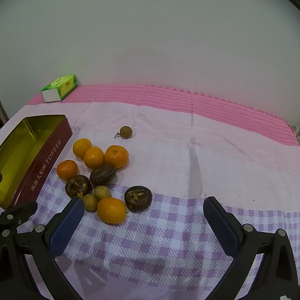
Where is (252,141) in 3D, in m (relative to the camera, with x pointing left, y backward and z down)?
(-0.281, -0.315, -0.028)

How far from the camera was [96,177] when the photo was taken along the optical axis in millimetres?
194

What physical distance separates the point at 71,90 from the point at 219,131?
551 millimetres

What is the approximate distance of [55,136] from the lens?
9.37 inches

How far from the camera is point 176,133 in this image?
310mm

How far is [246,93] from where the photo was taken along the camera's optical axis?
0.416 metres

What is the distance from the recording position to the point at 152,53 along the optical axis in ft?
1.307

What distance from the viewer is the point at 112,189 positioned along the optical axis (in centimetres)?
21.2

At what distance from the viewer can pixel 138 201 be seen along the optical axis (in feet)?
0.603

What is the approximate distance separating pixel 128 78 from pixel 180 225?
0.493 m

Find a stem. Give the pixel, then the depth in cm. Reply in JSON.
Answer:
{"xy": [117, 134], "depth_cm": 29.4}

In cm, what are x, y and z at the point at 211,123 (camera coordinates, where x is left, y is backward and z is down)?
(-16.3, -34.8, -7.1)

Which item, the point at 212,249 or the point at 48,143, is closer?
the point at 212,249

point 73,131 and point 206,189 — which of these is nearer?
point 206,189

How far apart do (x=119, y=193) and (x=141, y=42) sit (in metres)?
0.459

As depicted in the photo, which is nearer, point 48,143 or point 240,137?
point 48,143

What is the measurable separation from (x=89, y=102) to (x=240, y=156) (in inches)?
17.53

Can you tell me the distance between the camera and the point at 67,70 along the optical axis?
0.465m
